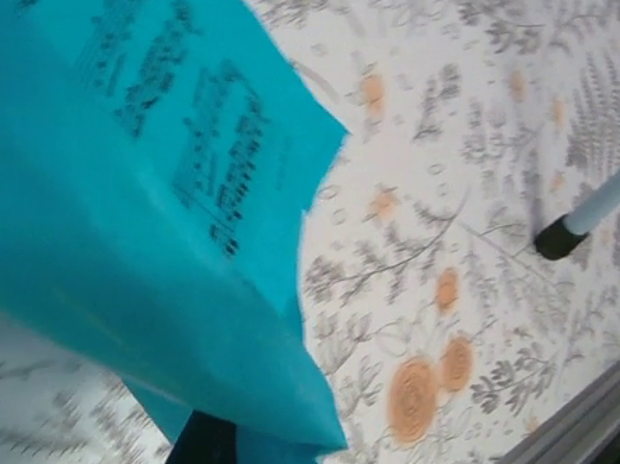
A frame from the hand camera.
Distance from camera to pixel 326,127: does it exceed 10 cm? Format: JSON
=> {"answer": true}
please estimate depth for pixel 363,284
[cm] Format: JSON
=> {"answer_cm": 25.6}
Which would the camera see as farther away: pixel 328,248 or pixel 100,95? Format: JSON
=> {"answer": "pixel 328,248"}
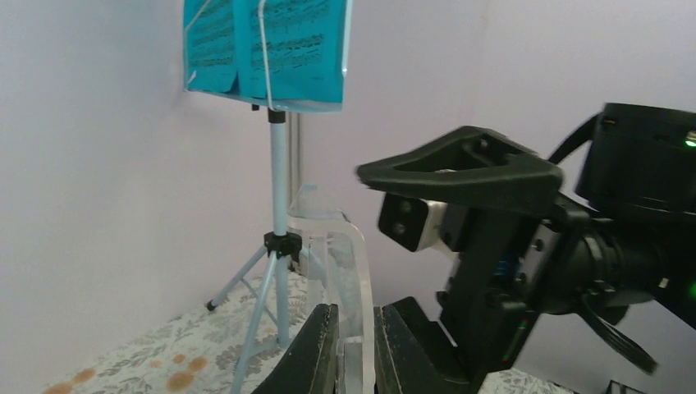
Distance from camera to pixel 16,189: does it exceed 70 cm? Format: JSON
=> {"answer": false}
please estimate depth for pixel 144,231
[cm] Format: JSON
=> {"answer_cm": 63.7}
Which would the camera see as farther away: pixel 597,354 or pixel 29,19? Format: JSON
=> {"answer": "pixel 597,354"}
